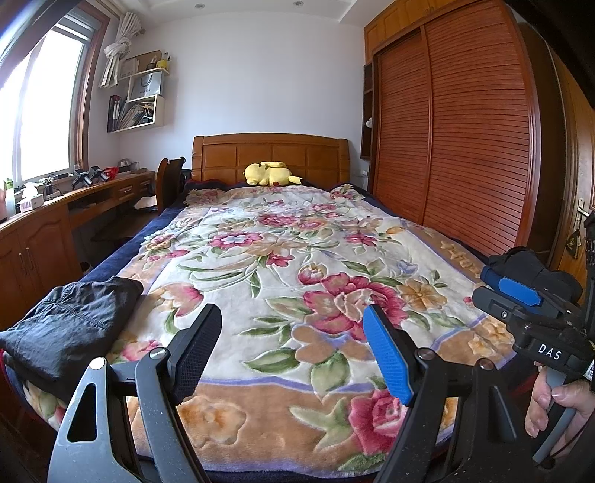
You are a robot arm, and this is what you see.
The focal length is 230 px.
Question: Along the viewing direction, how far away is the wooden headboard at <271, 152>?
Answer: 191.5 cm

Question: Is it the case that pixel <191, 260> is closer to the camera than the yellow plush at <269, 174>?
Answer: Yes

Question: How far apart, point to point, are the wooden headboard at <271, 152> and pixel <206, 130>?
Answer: 67.5 cm

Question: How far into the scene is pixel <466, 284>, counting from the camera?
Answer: 57.3 cm

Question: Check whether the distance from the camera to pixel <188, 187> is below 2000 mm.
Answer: Yes

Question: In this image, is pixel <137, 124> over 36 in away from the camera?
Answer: Yes

